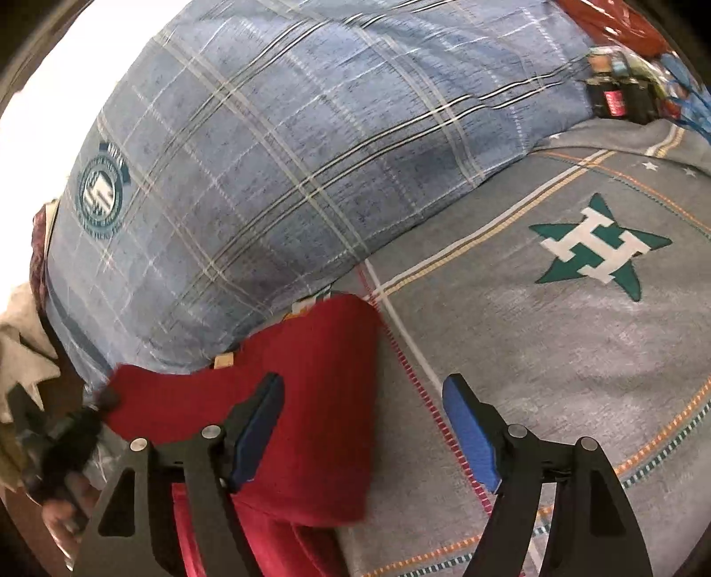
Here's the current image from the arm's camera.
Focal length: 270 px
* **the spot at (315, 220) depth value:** 0.278 m.
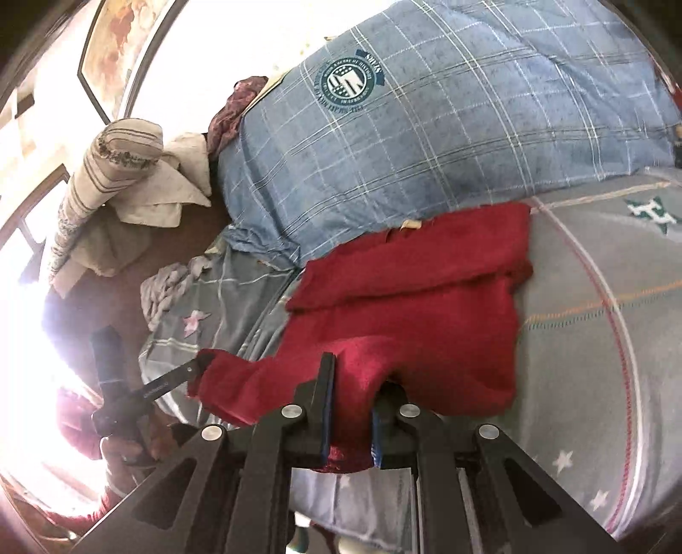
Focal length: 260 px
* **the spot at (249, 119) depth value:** 0.578 m.
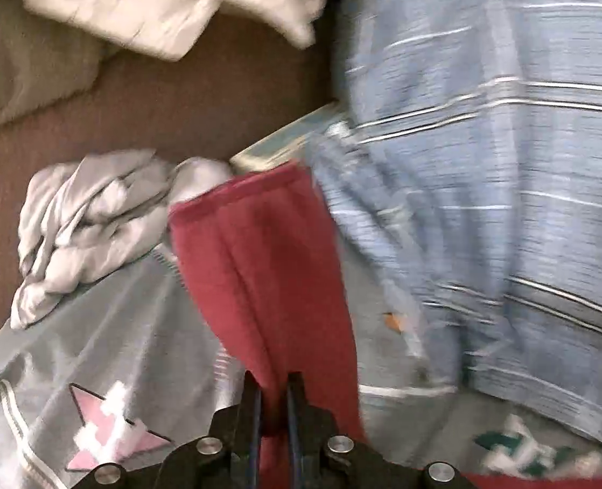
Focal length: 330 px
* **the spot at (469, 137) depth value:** 0.234 m.
